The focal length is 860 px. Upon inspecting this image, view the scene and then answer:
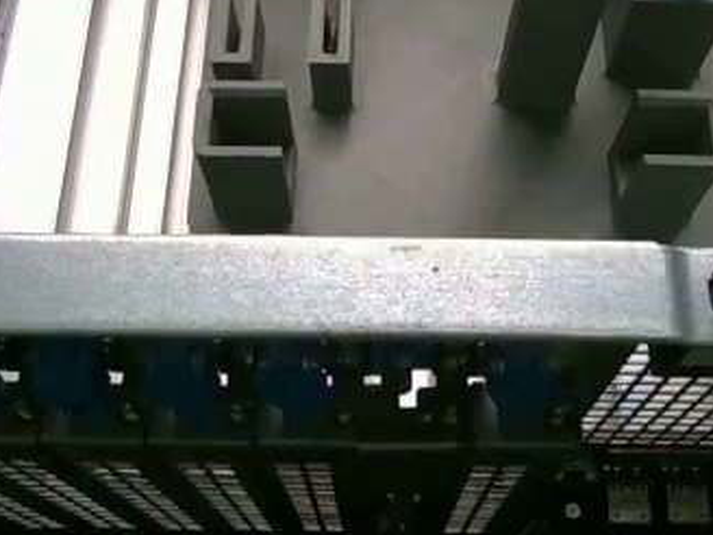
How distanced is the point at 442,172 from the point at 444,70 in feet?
0.16

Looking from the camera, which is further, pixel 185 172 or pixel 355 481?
pixel 185 172

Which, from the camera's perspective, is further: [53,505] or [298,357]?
[53,505]

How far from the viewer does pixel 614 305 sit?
12.6 centimetres

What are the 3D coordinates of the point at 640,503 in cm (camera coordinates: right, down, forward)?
(8.4, 6.9, 24.3)

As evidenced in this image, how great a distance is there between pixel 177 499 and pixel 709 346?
0.439ft

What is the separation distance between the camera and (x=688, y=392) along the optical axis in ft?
0.62

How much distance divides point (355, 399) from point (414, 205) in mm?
175

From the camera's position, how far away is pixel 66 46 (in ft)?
1.22

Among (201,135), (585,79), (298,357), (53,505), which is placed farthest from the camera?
(585,79)

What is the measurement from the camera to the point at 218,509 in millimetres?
218

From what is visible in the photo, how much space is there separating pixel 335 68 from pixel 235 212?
0.07 m

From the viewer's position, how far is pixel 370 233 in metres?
0.33

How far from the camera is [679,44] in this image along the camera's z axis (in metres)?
0.34

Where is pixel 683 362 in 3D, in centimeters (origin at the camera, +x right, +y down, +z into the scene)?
(5.5, 1.6, 14.1)

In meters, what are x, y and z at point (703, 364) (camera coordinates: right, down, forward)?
(0.059, 0.016, 0.141)

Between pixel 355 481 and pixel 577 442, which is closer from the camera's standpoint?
pixel 577 442

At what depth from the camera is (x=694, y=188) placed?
11.78 inches

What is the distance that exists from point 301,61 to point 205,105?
6.9 centimetres

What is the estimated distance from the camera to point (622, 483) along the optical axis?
0.24 meters

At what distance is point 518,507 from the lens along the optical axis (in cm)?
21.2

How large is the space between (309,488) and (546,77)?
0.666ft

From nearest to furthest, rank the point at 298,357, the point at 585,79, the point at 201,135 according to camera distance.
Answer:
the point at 298,357
the point at 201,135
the point at 585,79
